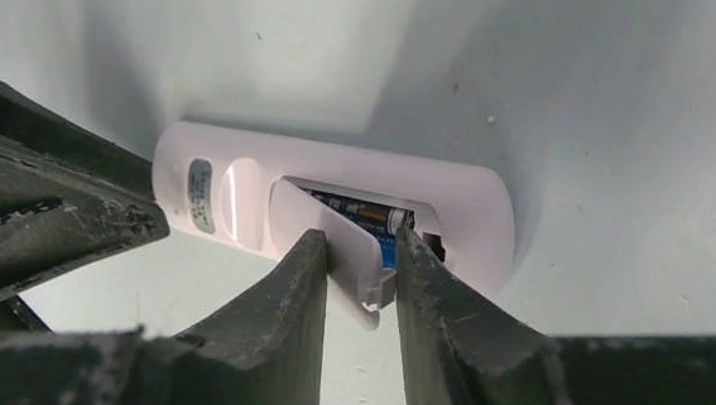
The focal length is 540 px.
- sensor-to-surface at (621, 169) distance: 143 mm
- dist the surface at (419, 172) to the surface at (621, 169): 54 mm
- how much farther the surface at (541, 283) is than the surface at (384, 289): 24 mm
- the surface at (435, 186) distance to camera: 154 mm
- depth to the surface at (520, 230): 161 mm
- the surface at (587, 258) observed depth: 152 mm
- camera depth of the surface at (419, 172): 159 mm
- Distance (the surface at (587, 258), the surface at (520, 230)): 20 mm
